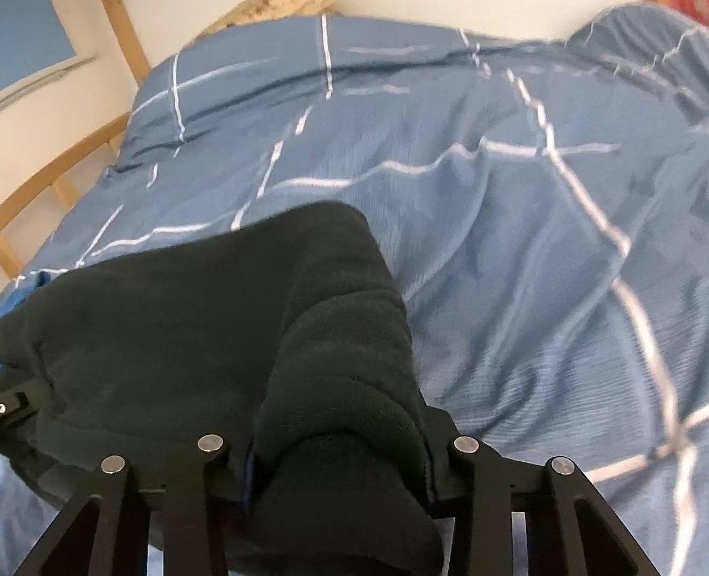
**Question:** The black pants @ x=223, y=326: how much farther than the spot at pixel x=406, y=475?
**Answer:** 0.073 m

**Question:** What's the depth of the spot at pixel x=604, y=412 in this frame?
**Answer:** 0.109 m

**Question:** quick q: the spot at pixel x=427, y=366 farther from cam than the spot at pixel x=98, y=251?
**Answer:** No

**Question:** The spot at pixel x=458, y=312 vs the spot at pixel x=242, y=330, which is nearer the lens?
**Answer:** The spot at pixel x=242, y=330

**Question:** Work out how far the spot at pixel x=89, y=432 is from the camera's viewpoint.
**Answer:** 0.112 m

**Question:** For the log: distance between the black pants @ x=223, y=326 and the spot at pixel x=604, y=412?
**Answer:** 0.176 m

